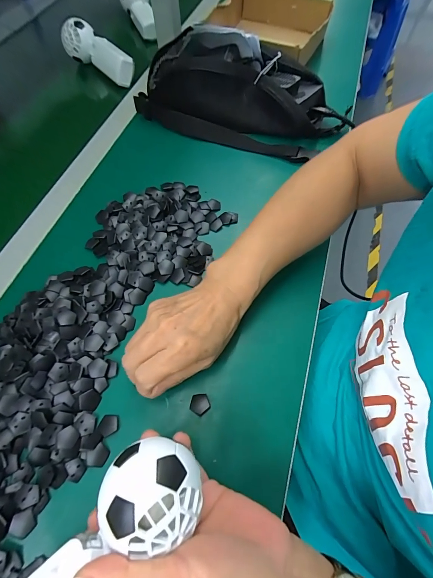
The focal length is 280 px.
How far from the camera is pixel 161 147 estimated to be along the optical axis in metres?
0.457

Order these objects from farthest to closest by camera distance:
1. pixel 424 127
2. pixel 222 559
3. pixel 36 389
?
pixel 36 389 > pixel 424 127 > pixel 222 559

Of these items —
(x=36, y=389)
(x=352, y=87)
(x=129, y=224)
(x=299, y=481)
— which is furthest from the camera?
(x=352, y=87)

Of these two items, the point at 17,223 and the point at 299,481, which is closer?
the point at 299,481

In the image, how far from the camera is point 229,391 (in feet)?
0.912

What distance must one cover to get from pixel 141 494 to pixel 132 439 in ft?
0.360

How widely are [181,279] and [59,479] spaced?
0.216 m

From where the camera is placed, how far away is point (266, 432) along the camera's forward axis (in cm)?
26.2

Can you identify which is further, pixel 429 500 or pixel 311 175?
pixel 311 175

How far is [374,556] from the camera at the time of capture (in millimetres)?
234

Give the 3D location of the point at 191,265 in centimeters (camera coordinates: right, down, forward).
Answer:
(-2.9, -2.8, 33.3)

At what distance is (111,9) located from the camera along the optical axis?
69.0 centimetres

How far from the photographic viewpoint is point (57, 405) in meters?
0.257

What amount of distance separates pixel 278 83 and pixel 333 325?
0.349 meters

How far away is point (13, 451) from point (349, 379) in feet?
1.063

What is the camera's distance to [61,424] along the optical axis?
255 mm

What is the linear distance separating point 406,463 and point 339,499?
0.125m

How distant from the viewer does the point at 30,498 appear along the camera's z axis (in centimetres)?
23.4

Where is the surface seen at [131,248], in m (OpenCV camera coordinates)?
(-0.104, -0.049, 0.344)

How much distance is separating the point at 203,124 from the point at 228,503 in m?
0.476

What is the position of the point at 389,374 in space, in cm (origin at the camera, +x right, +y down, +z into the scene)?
(12.9, 6.3, 21.0)

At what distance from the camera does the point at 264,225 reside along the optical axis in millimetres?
276

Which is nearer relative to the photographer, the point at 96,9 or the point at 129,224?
the point at 129,224
